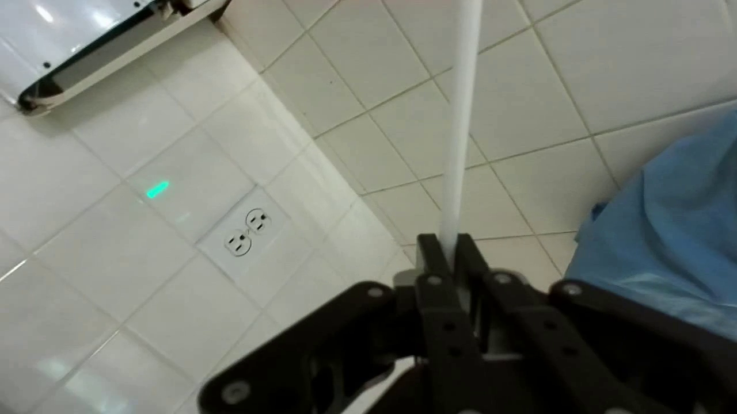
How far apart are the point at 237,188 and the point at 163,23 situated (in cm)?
20.1

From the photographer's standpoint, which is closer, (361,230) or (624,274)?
(624,274)

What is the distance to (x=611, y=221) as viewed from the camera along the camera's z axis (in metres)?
0.362

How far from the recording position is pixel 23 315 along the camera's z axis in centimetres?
40.7

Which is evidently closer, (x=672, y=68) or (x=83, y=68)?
(x=672, y=68)

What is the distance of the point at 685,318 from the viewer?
0.359 meters

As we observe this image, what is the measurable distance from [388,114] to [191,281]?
0.305 metres

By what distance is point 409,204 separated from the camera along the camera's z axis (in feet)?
1.966

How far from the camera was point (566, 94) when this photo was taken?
1.175 ft

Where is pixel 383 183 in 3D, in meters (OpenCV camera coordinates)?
(0.018, -0.037, 0.598)

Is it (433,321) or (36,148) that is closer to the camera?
(433,321)

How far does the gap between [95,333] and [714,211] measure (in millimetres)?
571

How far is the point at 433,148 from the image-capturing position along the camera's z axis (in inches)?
19.36

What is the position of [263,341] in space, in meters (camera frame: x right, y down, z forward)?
(-0.138, 0.171, 0.546)

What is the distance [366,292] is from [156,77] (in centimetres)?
48.6

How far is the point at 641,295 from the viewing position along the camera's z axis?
1.182ft

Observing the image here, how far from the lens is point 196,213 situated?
19.97 inches
